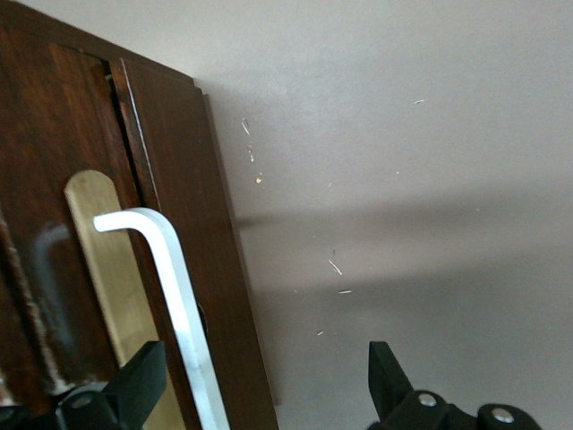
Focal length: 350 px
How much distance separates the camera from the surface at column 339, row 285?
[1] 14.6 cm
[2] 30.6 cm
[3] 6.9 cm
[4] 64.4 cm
[2] 30.6 cm
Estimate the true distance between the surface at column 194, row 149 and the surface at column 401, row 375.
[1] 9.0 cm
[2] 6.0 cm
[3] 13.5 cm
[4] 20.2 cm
[4] 20.2 cm
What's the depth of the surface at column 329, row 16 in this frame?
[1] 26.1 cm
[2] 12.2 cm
[1] 26.1 cm
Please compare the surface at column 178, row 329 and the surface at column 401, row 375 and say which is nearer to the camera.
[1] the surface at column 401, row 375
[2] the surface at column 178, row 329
[1] the surface at column 401, row 375
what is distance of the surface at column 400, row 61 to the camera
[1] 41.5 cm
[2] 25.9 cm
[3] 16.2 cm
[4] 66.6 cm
[2] 25.9 cm
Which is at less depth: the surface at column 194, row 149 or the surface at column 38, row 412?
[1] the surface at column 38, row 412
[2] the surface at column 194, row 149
[1] the surface at column 38, row 412
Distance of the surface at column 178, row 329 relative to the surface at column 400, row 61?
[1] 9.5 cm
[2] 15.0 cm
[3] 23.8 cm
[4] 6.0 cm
[3] 23.8 cm
